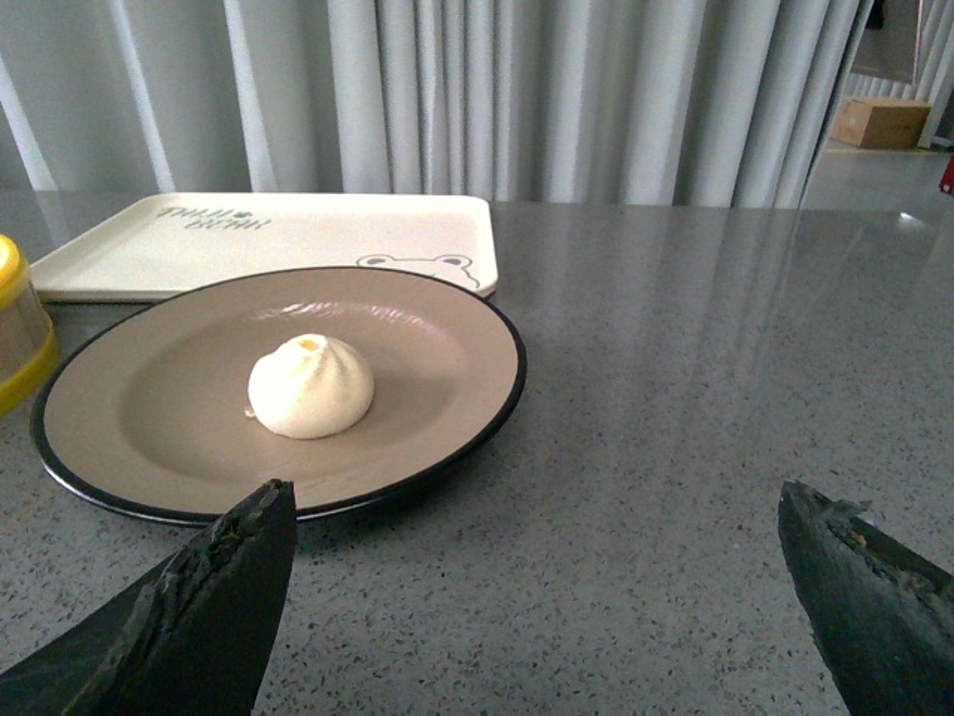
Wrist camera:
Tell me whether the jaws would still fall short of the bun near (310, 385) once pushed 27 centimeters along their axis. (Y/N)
N.
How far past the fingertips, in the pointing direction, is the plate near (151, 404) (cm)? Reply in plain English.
The fingertips would come level with the plate near (151, 404) after a forward move of 16.3 centimeters.
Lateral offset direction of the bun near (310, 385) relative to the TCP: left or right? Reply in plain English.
The lateral correction needed for the bun near (310, 385) is to the left.
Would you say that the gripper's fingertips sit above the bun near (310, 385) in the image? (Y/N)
N.
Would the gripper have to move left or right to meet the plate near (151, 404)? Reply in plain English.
For alignment with the plate near (151, 404), the direction of travel is left.
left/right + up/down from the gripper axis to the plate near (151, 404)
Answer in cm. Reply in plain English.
The in-plane displacement from the gripper axis to the plate near (151, 404) amounts to 16.7 centimeters to the left and 9.1 centimeters down.
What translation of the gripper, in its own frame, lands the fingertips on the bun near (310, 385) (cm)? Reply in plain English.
In the end effector's own frame, reaching the bun near (310, 385) takes a move of 8.3 centimeters to the left, 7.1 centimeters down and 14.9 centimeters forward.
